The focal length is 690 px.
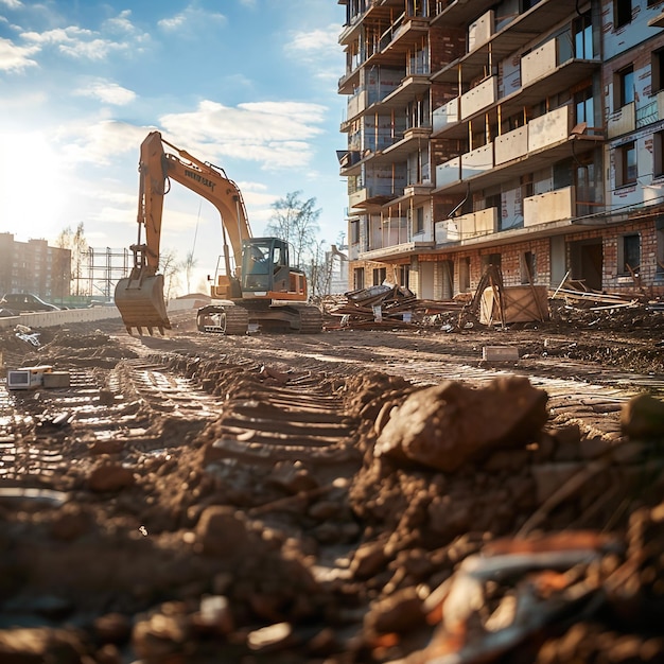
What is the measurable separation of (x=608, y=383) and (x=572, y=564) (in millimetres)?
7425

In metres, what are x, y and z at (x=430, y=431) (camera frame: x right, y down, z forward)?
(0.55, 0.56, 3.84)

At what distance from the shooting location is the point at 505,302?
19562 millimetres

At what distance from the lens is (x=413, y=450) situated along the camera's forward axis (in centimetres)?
391

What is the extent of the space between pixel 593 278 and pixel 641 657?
26.5 metres

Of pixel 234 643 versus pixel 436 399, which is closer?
pixel 234 643

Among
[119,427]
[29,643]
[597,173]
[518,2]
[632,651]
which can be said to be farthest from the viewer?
[518,2]

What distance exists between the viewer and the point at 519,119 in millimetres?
29938

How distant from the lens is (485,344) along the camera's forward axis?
53.5 feet

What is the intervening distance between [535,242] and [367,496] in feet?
86.1

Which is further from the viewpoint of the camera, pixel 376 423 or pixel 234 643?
pixel 376 423

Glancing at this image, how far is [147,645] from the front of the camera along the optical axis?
2469mm

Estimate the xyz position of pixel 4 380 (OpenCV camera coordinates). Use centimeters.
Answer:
(-534, 79, 1119)

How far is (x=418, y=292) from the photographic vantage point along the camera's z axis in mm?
37344

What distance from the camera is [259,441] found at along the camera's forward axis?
17.0 ft

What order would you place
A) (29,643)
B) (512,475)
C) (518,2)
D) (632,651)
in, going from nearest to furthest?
1. (632,651)
2. (29,643)
3. (512,475)
4. (518,2)

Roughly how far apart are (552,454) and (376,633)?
157cm

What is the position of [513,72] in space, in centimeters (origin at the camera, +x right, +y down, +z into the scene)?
(789, -1126, 2973)

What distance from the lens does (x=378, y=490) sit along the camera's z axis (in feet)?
13.5

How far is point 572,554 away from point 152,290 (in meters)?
15.9

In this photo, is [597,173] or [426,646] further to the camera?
[597,173]

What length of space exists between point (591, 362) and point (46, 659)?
37.5 feet

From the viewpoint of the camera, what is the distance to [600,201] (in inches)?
960
